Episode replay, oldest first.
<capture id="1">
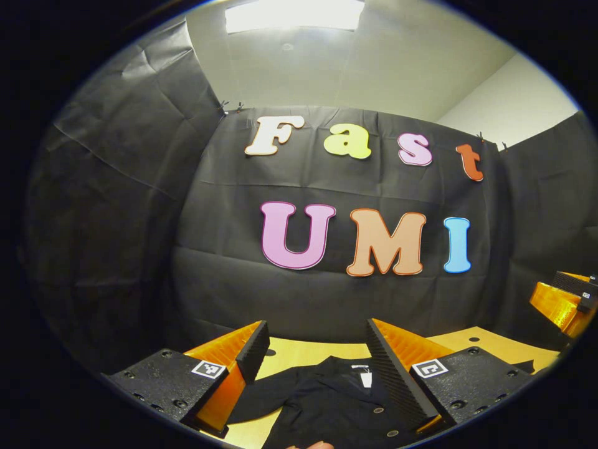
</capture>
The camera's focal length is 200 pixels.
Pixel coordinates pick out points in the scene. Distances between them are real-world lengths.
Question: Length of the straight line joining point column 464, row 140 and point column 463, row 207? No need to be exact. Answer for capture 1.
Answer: ~52 centimetres

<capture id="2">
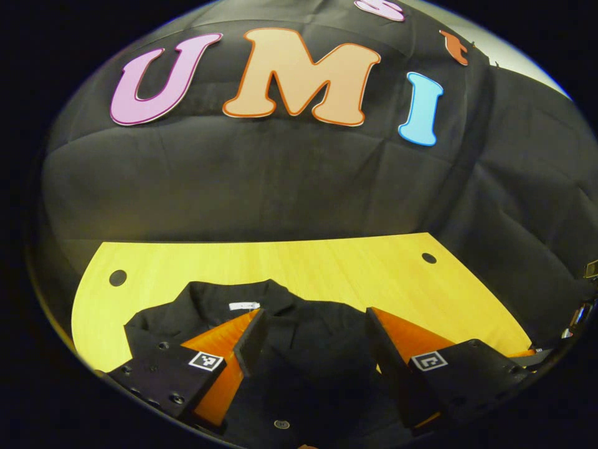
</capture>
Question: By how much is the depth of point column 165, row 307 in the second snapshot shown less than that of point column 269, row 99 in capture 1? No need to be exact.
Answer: 185 centimetres

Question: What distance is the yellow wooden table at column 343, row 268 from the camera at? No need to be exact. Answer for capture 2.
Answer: ~42 centimetres

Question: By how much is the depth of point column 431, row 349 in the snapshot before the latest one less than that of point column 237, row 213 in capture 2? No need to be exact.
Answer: 40 centimetres

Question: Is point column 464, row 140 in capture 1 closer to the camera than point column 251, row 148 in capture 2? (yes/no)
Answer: no

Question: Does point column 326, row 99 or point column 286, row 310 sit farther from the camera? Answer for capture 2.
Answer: point column 326, row 99

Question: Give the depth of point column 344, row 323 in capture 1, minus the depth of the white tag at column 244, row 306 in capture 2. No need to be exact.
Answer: 37 centimetres

